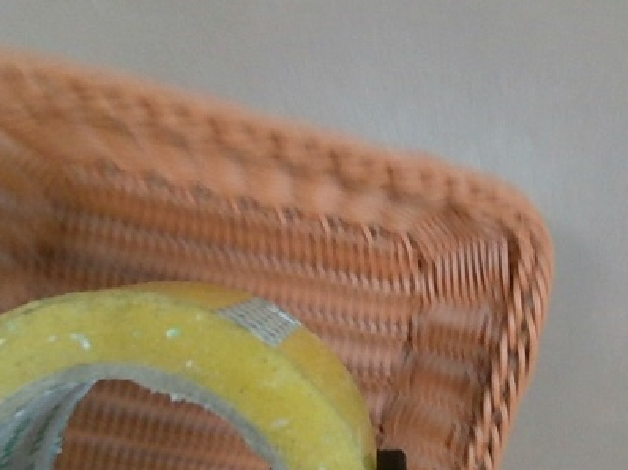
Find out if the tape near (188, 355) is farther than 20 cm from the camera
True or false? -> false
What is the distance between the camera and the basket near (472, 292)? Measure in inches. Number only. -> 10.1
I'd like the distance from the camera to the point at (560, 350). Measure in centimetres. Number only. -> 29.7
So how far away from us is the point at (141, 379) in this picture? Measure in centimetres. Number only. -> 12.6
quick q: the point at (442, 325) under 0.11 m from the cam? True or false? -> false
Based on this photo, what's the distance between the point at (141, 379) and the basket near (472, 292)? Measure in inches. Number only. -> 6.6
